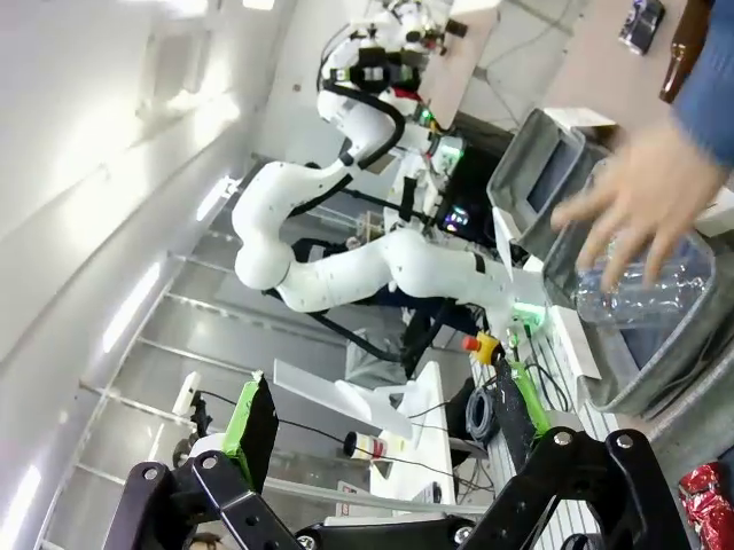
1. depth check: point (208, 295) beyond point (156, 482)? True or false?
true
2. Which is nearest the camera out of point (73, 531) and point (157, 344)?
point (73, 531)
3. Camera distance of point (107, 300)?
around 8.4 ft
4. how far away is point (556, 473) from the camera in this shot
around 0.3 ft
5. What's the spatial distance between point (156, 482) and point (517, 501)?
around 0.3 ft
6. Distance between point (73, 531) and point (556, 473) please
around 9.0 ft
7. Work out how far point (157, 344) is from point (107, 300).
around 1.8 ft
